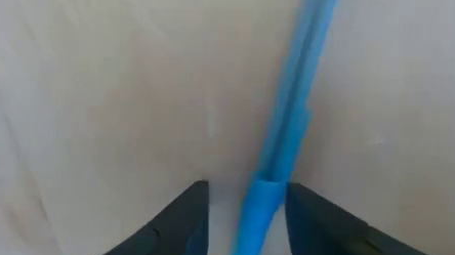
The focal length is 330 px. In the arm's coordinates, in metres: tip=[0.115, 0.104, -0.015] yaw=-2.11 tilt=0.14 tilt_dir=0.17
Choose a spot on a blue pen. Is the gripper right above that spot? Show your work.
Blue pen: pixel (290, 121)
Where the gripper would land: (250, 199)
Gap right in the picture ≈ 0.011 m
Gap up in the picture ≈ 0.026 m
Picture right, in the arm's axes = (cos(yaw), sin(yaw)) = (cos(-2.11), sin(-2.11)) = (-0.513, -0.858)
Picture up, in the arm's axes = (-sin(yaw), cos(yaw)) = (0.858, -0.513)
Move = gap right · picture right + gap up · picture up = 0.011 · (-0.513, -0.858) + 0.026 · (0.858, -0.513) = (0.017, -0.023) m
New position = tip + move = (0.115, 0.104) + (0.017, -0.023) = (0.132, 0.081) m
Length of the move = √(0.017² + (-0.023)²) = 0.029 m
Lined up (within 0.02 m)? 0.029 ≥ 0.02, so no
